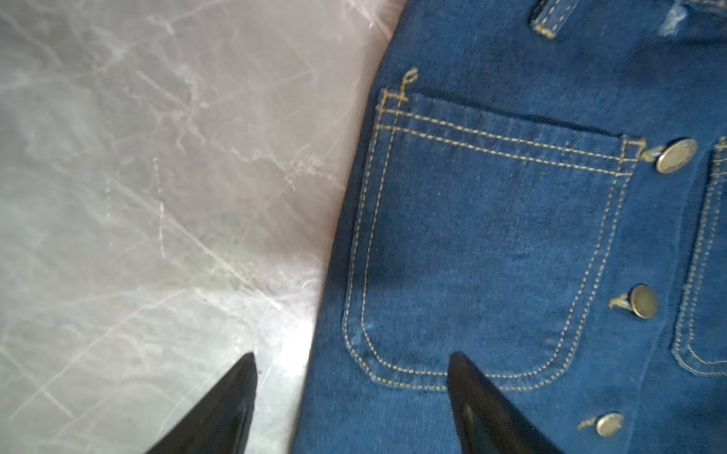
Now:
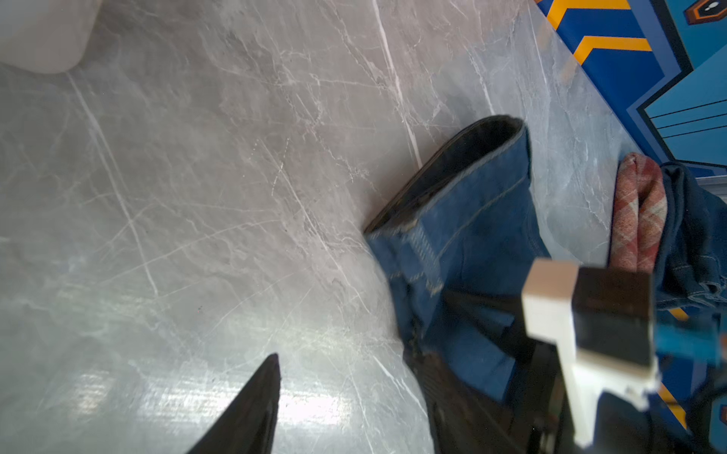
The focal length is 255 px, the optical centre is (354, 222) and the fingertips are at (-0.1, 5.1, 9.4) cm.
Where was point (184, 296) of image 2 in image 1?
[105, 411]
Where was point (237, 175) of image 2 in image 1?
[101, 246]
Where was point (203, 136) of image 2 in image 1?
[30, 209]
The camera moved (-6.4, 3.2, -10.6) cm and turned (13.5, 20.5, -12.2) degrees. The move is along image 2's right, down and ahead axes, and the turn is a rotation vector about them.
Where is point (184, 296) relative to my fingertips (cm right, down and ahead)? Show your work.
Match in image 1: (105, 411)
Lens distortion: small
Without the rotation = (105, 411) rotated by (-13.5, -20.5, 12.2) degrees = (-524, 636)
Shift in x = -524 - 184 = -708 px
Pixels from centre = -524 - 354 = -878 px
Depth = (focal length × move right - pixels from centre × move ahead) / shift = (255 × (-6.4) - (-878) × (-10.6)) / (-708) = (-1632 - 9306.8) / (-708) = -10938.8 / (-708) = 15.5 cm
Right of the camera ≈ -10.3 cm
Down from the camera ≈ 4.2 cm
From the fingertips = (right, down, depth) - fingertips = (-10.3, 4.2, 15.5) - (-0.1, 5.1, 9.4) = (-10.2, -0.9, 6.1) cm
Between the fingers? no
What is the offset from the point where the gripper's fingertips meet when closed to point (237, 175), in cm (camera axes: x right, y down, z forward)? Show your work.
Match in image 1: (101, 246)
Lens distortion: small
Without the rotation = (101, 246) rotated by (-13.5, -20.5, 12.2) degrees = (-226, 237)
Shift in x = -226 - 237 = -463 px
Pixels from centre = -226 - 354 = -580 px
Depth = (focal length × move right - pixels from centre × move ahead) / shift = (255 × (-6.4) - (-580) × (-10.6)) / (-463) = (-1632 - 6148) / (-463) = -7780 / (-463) = 16.8 cm
Right of the camera ≈ -7.7 cm
Down from the camera ≈ -2.9 cm
From the fingertips = (right, down, depth) - fingertips = (-7.7, -2.9, 16.8) - (-0.1, 5.1, 9.4) = (-7.6, -8.0, 7.4) cm
Between the fingers? no
